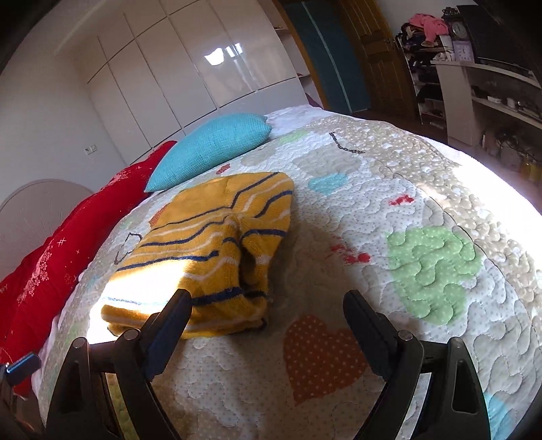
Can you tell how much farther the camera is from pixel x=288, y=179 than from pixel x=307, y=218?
Approximately 0.036 m
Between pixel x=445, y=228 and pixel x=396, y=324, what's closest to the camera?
Pixel x=396, y=324
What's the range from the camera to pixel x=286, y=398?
Approximately 0.096 m
